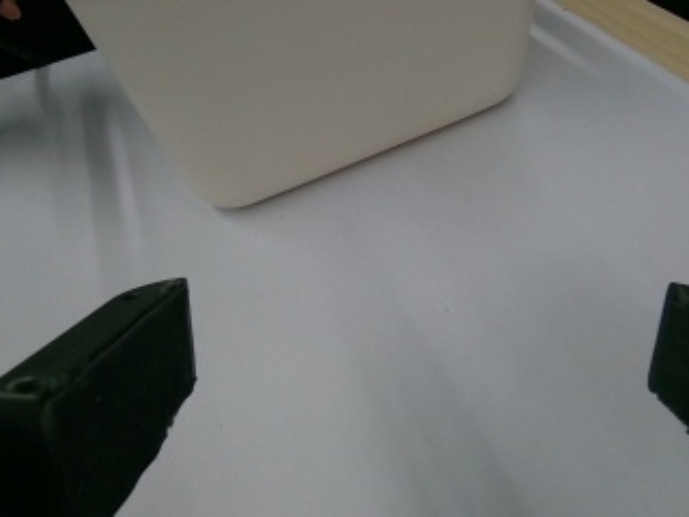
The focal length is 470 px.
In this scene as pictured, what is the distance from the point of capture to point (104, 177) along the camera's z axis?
354 mm

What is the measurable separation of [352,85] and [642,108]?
20.8 cm

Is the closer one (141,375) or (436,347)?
(141,375)

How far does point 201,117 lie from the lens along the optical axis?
0.806ft

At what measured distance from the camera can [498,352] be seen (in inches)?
8.89

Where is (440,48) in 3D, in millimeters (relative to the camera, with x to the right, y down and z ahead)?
(56, -121, 267)

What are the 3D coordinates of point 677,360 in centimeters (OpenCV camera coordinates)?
(5.9, 1.8, 7.9)

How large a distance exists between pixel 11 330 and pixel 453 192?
0.28 m

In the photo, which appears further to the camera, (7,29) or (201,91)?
(7,29)

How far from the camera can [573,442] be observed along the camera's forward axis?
0.643 feet

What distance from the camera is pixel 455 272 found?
0.26 metres

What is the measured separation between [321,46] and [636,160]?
0.21 meters

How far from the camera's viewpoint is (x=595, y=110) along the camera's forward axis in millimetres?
317

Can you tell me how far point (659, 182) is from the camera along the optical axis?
27.2 cm

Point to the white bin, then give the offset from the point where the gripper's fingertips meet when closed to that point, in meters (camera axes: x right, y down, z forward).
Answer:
[306,87], offset (-0.036, -0.099, 0.142)

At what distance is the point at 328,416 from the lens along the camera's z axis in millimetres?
221

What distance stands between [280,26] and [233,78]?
3.4 centimetres

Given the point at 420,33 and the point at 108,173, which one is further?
the point at 108,173
